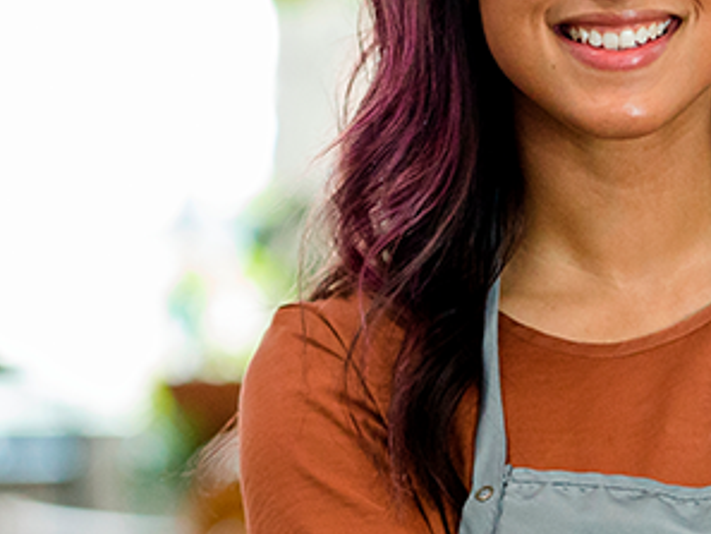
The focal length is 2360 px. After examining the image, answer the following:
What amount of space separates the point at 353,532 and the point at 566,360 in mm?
159

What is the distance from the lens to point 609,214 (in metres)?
1.40

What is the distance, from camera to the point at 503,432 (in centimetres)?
134

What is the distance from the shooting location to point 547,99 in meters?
1.34

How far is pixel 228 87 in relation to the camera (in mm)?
6718

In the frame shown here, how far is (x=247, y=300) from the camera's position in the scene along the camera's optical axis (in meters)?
6.24

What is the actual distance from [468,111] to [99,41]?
543 centimetres

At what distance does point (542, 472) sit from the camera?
4.37ft

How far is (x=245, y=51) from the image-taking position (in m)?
6.74

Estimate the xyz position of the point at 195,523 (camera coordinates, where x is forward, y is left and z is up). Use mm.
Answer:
(5223, 347, -559)

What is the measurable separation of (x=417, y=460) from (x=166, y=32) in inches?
215

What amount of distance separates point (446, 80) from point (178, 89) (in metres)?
5.38

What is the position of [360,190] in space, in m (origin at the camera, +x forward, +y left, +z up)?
(1.43, 0.00, 0.05)

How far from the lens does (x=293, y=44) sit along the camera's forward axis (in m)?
6.56

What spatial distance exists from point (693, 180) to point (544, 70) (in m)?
0.14

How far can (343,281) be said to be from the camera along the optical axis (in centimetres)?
145

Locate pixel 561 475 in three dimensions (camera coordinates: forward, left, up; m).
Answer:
(1.33, -0.12, -0.12)

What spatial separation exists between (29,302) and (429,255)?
17.6ft
